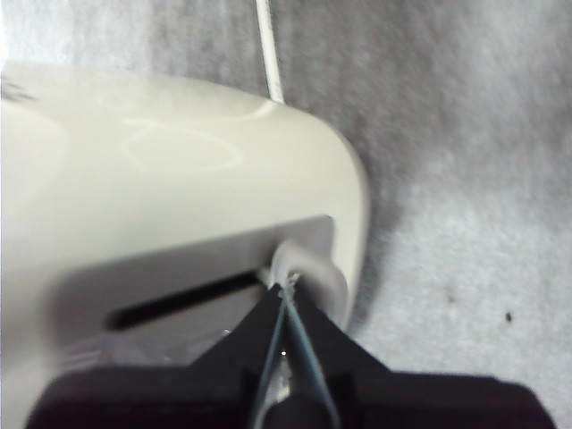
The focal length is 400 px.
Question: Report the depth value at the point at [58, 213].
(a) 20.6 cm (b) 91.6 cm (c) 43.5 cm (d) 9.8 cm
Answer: d

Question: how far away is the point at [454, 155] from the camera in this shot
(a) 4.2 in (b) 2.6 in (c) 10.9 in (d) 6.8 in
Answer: d

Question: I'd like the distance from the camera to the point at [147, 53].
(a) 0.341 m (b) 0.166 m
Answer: a

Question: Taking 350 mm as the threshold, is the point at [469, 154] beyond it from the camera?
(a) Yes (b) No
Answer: b

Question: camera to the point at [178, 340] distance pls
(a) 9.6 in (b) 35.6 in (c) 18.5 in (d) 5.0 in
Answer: d

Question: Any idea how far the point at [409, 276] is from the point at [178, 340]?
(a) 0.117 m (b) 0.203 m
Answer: a

